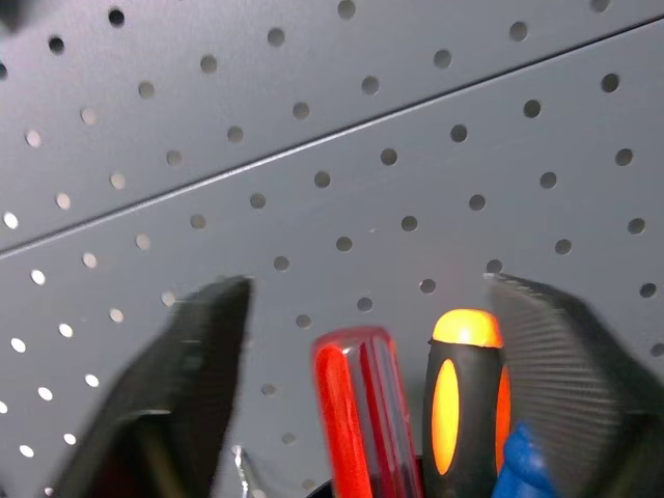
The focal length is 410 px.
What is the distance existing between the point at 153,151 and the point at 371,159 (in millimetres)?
97

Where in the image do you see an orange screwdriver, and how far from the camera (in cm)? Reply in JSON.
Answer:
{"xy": [464, 400], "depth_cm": 12.2}

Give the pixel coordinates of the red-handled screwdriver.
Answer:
(356, 415)

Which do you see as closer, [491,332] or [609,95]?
[491,332]

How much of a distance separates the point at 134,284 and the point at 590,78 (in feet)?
0.71

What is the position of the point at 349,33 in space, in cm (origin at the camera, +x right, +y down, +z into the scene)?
(0.7, -8.6, 15.8)

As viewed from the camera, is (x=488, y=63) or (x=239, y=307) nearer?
(x=239, y=307)

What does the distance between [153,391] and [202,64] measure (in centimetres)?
14.7

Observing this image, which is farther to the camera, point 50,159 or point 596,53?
point 50,159

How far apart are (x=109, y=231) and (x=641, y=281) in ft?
0.78

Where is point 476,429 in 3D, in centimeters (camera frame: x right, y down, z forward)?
(4.3, 5.2, 11.9)

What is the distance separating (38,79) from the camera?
6.95 inches

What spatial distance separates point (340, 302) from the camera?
0.19 meters

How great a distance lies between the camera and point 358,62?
16.1 cm

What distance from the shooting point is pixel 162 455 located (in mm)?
61

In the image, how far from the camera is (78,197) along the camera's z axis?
18.9 cm

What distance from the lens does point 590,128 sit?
15.6 cm

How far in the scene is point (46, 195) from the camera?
0.626 ft

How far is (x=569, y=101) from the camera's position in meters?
0.15
